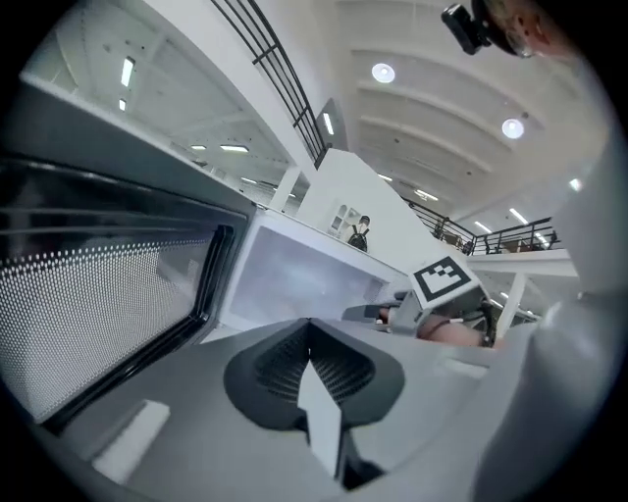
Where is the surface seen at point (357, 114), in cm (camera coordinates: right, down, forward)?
(145.8, -420.7, 353.0)

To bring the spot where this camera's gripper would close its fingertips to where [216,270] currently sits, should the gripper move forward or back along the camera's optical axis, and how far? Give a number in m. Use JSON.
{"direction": "forward", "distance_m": 0.073}

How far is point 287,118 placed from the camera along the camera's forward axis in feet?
7.124

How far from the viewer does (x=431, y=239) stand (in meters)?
2.932

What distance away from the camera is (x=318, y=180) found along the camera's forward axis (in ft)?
11.658

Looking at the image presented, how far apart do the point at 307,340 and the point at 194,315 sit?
0.626ft

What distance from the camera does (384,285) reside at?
29.3cm

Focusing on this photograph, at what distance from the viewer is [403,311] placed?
13.4 cm

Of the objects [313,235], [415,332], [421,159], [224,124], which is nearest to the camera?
[415,332]

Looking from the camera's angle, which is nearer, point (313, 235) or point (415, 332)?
point (415, 332)

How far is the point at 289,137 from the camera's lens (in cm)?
247.5

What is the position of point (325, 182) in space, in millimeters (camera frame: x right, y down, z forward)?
(363, -1654, 3465)

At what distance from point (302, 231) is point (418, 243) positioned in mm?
3675

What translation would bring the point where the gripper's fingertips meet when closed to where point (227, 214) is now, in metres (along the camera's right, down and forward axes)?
(-0.095, -0.091, 0.032)

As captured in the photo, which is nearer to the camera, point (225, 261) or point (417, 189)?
point (225, 261)

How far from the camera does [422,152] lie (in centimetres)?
355.4

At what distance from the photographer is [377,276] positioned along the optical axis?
0.279 metres

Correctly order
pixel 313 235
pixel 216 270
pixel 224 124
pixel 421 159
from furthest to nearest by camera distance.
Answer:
pixel 421 159 → pixel 224 124 → pixel 313 235 → pixel 216 270

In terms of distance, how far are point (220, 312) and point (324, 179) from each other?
12.408 feet

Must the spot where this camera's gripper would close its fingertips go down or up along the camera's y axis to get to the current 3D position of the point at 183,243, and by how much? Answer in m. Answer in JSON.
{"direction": "up", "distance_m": 0.059}

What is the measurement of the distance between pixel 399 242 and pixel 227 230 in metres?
3.511

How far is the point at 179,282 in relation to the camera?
13.1 centimetres

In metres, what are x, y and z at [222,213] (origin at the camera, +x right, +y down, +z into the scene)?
(-0.087, -0.036, 0.132)

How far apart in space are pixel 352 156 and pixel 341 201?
1430 mm

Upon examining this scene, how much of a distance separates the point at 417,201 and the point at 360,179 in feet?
9.910

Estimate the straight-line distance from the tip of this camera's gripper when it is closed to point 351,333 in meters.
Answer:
0.035

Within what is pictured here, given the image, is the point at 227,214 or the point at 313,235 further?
the point at 313,235
